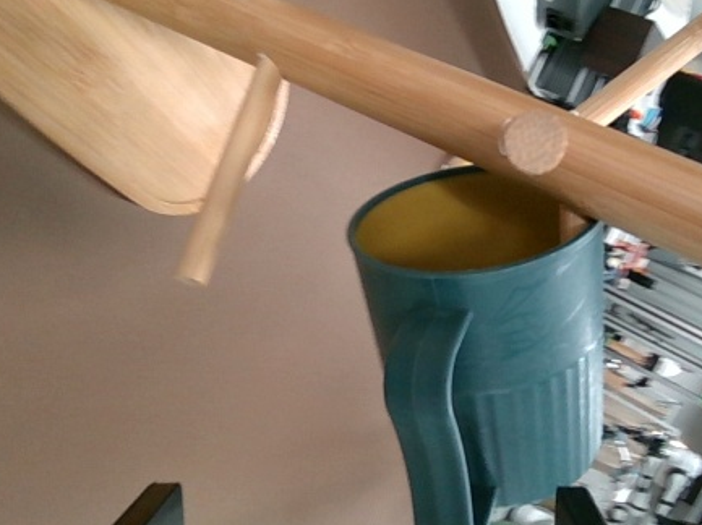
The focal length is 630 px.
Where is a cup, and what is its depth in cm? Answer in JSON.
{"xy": [483, 305], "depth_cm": 17.0}
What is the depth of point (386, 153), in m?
0.599
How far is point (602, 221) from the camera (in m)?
0.171
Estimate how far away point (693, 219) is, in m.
0.155
